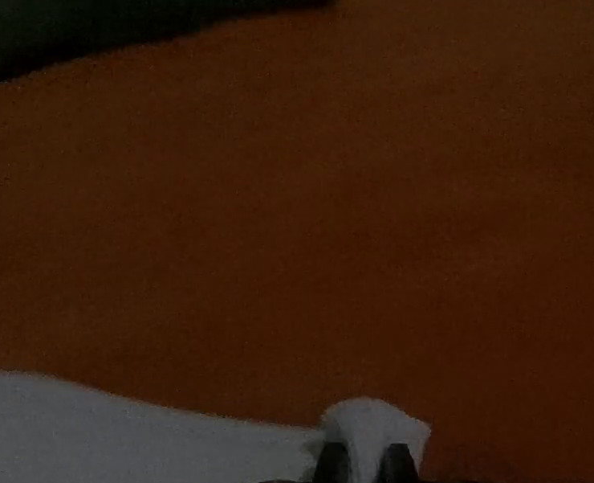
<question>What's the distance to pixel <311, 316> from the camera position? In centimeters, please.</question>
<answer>That's 21.5 centimeters.</answer>
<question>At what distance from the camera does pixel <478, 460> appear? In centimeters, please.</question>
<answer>16.1 centimeters.</answer>
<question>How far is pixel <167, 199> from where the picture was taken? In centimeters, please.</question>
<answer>Its depth is about 28.9 centimeters.</answer>
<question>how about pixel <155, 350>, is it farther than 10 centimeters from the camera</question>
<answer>Yes</answer>
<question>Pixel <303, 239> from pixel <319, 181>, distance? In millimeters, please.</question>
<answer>41 millimeters</answer>
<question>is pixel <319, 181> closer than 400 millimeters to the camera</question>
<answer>Yes</answer>
